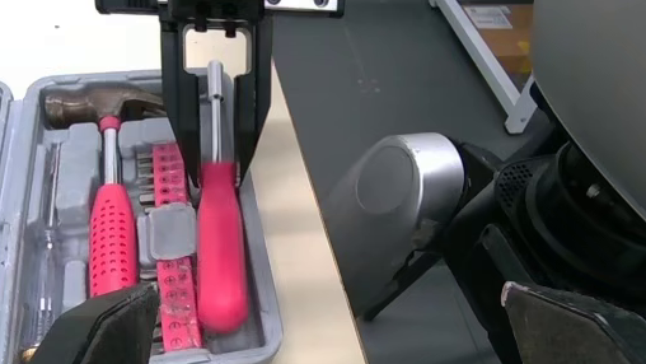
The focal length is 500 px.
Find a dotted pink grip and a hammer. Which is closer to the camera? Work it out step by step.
Dotted pink grip: at (115, 265), depth ~ 22.4 cm
Hammer: at (106, 103), depth ~ 28.6 cm
Comparison: 22.4 < 28.6
Closer: dotted pink grip
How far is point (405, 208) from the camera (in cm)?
37.2
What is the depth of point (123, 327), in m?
0.081
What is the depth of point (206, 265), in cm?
21.7
